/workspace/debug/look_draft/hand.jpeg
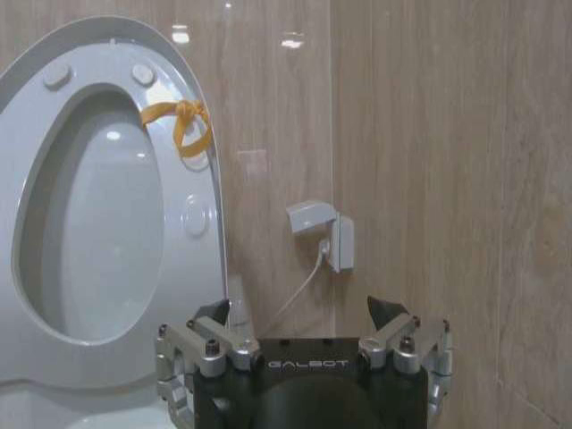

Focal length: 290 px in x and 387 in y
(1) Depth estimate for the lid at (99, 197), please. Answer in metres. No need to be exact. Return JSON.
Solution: {"result_m": 0.45}
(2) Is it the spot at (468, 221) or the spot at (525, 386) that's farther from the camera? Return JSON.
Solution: {"result": "spot at (468, 221)"}
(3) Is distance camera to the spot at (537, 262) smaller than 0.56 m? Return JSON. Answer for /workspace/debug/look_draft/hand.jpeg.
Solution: {"result": true}
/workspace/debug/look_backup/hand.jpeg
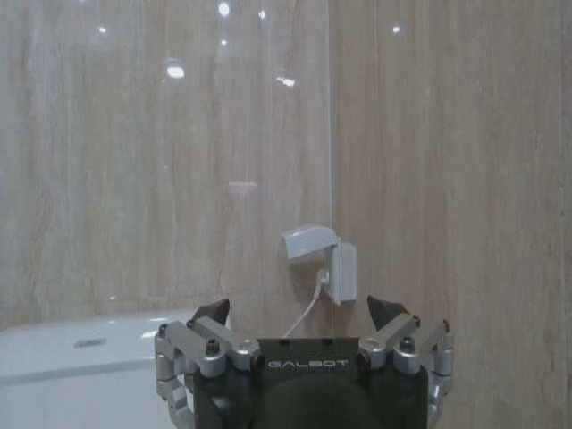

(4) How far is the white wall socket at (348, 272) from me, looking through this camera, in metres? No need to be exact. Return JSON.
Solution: {"result_m": 0.62}
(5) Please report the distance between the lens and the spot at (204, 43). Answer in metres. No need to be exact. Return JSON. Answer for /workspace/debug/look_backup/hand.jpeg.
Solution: {"result_m": 0.68}
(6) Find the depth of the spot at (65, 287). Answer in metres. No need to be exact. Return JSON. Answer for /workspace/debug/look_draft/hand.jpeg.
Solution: {"result_m": 0.43}
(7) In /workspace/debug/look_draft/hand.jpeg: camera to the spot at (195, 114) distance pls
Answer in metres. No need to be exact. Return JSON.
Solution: {"result_m": 0.42}
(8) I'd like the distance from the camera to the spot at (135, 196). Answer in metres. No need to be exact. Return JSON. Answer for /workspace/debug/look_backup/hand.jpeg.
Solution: {"result_m": 0.63}
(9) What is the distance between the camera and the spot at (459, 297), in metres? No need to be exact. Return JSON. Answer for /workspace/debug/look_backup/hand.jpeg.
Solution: {"result_m": 0.38}
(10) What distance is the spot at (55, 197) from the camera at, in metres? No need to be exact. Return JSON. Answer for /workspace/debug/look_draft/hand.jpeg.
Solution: {"result_m": 0.43}
